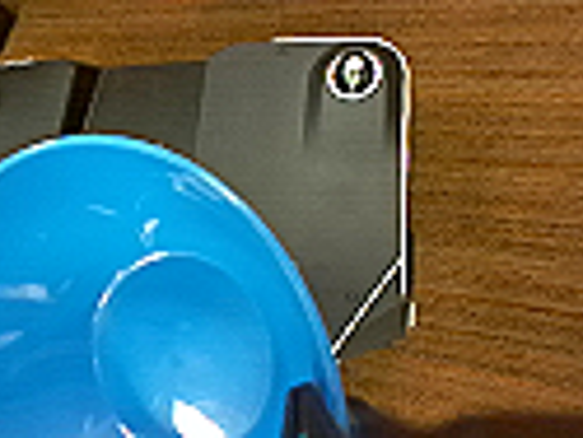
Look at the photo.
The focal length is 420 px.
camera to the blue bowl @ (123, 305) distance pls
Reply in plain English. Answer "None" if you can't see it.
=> The blue bowl @ (123, 305) appears at a camera distance of 0.177 metres.
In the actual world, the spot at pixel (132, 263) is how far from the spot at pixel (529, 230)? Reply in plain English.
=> The direct distance between the spot at pixel (132, 263) and the spot at pixel (529, 230) works out to 0.554 metres.
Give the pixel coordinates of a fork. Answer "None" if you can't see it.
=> None
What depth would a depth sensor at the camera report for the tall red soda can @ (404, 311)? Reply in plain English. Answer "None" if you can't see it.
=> None
